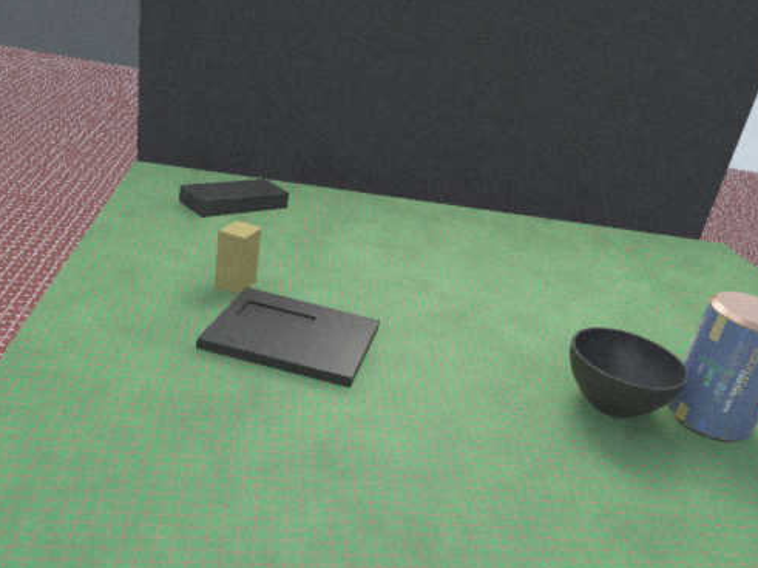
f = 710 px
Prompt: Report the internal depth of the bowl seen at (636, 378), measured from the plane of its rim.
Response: about 0.048 meters

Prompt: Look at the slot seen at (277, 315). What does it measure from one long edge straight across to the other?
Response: about 0.029 meters

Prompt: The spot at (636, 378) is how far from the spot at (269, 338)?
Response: about 0.324 meters

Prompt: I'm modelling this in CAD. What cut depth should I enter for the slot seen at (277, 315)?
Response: about 0.003 meters

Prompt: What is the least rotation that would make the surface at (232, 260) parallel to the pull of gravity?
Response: about 0°

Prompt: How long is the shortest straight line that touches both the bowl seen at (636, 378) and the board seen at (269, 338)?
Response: about 0.171 meters

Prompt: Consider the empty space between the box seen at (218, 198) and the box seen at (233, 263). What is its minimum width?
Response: about 0.149 meters

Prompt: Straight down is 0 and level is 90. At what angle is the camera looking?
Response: about 66°

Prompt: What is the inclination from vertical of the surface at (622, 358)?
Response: about 28°

